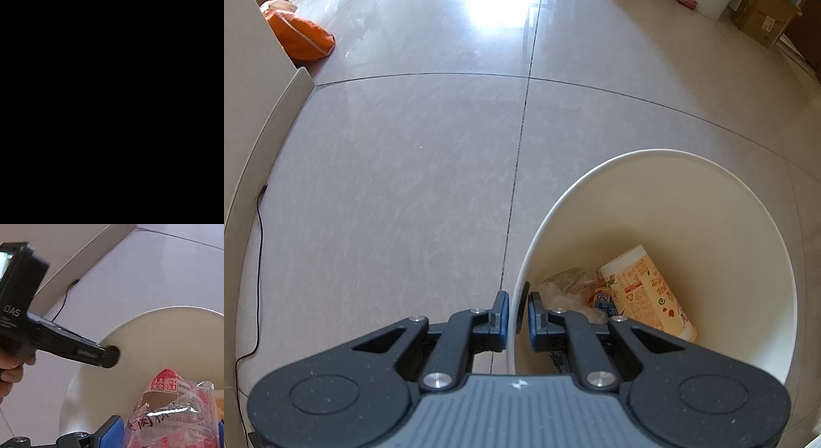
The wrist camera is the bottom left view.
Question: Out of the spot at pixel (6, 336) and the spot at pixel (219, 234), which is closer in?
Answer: The spot at pixel (6, 336)

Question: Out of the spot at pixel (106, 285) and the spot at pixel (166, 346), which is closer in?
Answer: The spot at pixel (166, 346)

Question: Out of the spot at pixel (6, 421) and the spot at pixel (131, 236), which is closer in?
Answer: The spot at pixel (6, 421)

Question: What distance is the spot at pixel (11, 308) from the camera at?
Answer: 23.4 cm

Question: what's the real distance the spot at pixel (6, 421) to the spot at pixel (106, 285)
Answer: 51.4 cm

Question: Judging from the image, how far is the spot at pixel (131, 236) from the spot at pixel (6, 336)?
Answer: 83.5 cm

